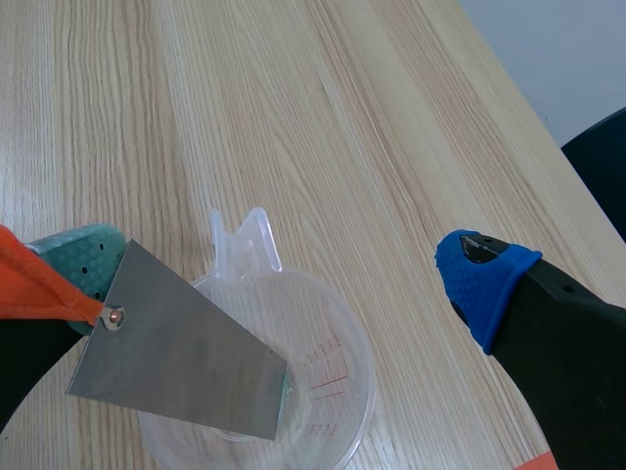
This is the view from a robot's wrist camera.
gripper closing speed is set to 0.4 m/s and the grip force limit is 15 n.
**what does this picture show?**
it shows a gripper with a flat metal-bladed tool held over a see-through measuring cup on a wooden-looking table.

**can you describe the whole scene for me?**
a gripper is holding a tool with a flat metal blade and an orange handle over a clear plastic measuring cup. the cup sits on a light wood-grain table and has red markings on its side. the gripper's other finger is on the right, and there's something dark past the table edge.

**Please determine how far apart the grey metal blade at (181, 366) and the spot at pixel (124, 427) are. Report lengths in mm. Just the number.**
92

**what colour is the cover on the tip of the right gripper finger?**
it's blue.

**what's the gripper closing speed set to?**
0.4 m/s

